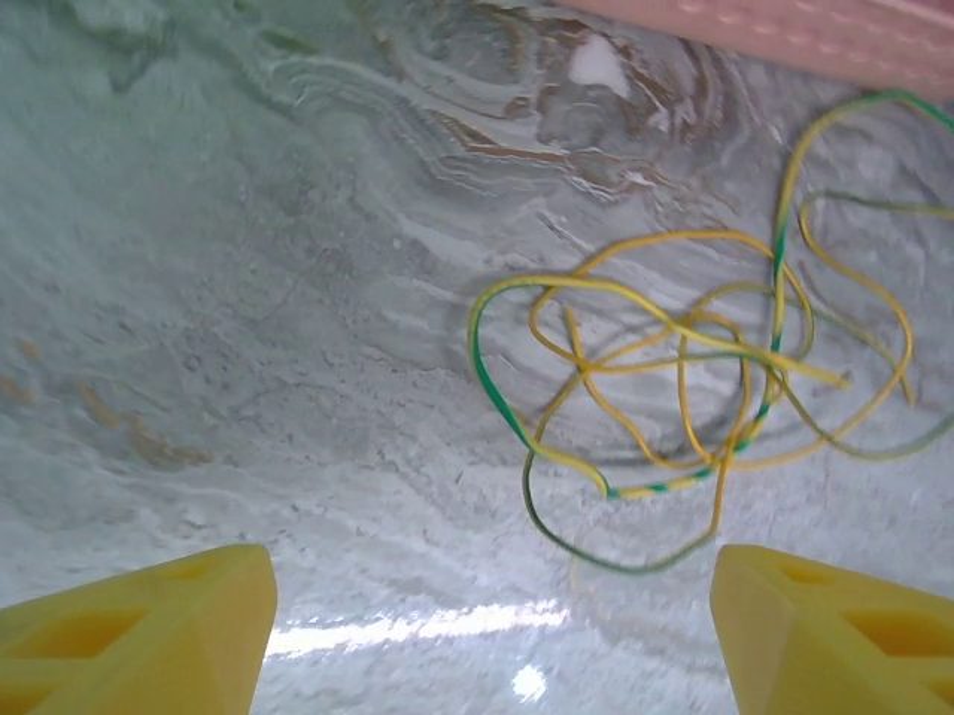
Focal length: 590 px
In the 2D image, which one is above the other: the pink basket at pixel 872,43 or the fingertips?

The pink basket at pixel 872,43.

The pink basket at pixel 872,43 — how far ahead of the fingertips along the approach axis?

0.148m.

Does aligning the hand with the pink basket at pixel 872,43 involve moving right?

Yes.

